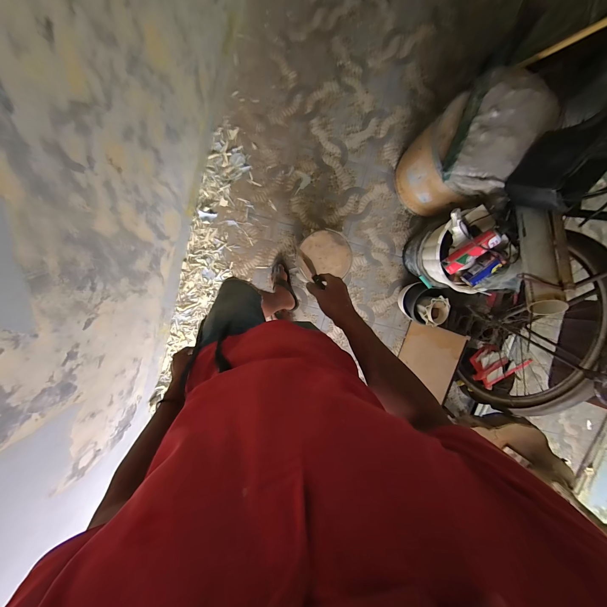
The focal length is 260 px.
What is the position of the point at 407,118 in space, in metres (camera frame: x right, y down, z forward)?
(0.531, -0.943, 1.303)

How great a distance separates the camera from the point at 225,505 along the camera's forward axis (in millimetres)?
185

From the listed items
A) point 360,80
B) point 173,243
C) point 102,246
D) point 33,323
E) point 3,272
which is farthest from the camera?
point 360,80

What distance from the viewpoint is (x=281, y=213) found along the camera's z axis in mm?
1342

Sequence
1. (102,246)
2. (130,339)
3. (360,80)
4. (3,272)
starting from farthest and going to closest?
(360,80), (130,339), (102,246), (3,272)

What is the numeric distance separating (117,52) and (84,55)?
0.109 metres

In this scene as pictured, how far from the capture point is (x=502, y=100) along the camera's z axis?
845 millimetres

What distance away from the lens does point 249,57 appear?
1.205m

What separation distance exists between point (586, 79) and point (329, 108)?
3.408 ft

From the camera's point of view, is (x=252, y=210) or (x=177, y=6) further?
(x=252, y=210)

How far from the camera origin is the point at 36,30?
450 mm

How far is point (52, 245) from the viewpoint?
576mm

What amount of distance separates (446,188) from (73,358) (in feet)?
4.642

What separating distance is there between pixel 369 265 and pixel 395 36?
112.3 centimetres

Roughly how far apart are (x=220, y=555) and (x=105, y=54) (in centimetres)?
93.8

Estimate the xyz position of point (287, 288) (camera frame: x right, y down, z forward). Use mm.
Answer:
(-82, -74, 1288)

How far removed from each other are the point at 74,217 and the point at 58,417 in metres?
0.566

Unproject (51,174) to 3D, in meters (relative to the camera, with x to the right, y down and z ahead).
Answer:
(-0.528, -0.270, 0.535)

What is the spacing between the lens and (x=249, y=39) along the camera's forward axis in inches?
46.20

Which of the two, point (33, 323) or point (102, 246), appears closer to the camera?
point (33, 323)

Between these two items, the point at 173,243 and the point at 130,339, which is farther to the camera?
the point at 173,243

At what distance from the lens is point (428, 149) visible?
1.039 meters

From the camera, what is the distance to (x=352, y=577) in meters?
0.140
